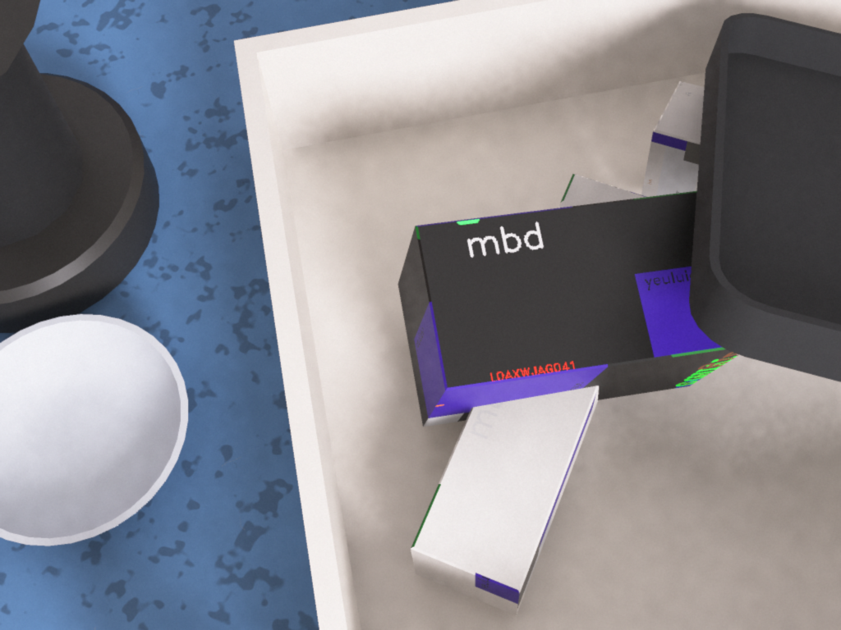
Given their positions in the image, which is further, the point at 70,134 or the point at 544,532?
the point at 70,134

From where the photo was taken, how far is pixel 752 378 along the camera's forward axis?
0.469m

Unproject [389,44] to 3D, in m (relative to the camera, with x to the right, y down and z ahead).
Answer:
(-0.014, -0.120, 0.484)

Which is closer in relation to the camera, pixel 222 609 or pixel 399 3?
pixel 222 609

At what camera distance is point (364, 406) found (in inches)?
18.58

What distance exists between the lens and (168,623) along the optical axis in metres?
0.436

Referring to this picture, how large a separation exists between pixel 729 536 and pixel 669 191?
153 millimetres

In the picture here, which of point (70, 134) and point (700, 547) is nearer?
point (700, 547)

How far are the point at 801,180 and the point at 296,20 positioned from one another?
284mm

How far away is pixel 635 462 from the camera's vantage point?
45.5 centimetres

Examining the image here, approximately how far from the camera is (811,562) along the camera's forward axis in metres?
0.432

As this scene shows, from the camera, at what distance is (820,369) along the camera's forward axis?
353 millimetres

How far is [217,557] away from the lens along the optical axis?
448mm

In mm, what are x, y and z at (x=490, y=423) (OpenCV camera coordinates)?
(27, 42, 423)

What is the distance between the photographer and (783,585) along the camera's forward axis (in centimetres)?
42.9

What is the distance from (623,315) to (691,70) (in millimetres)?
198

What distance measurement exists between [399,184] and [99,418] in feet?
0.578
